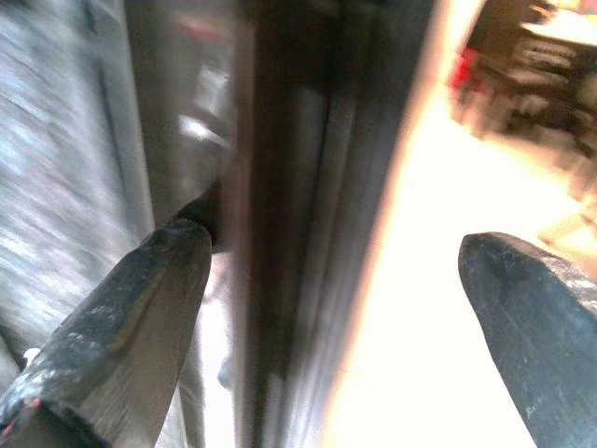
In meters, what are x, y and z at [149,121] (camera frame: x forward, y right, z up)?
(0.083, -0.033, 0.022)

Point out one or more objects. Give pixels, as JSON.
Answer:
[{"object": "fridge", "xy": [281, 233]}]

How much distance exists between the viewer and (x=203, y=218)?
0.10 m

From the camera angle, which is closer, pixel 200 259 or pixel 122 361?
pixel 122 361

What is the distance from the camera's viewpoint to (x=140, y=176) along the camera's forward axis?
0.09 meters

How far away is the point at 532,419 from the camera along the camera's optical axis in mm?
70

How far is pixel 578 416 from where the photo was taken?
0.06m

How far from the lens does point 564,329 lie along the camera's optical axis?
0.207 ft

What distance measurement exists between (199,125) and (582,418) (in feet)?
0.29

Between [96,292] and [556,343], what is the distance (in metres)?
0.08

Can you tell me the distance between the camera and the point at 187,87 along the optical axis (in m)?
0.08

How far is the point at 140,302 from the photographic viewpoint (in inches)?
2.44

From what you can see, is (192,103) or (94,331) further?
(192,103)

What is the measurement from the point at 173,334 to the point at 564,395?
0.07 metres

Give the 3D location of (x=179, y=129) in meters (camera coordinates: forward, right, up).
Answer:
(0.084, -0.026, 0.020)

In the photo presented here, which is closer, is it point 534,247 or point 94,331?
point 94,331

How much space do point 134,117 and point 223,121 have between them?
0.02 meters

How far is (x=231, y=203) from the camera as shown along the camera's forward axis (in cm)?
9.3
